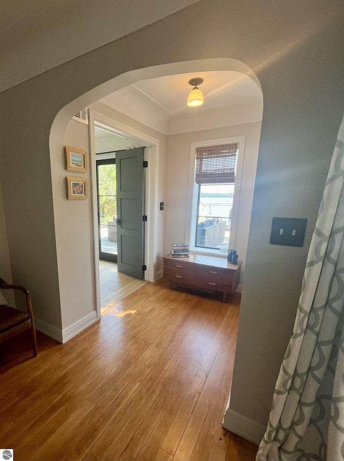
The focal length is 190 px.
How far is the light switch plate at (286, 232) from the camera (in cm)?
88.2
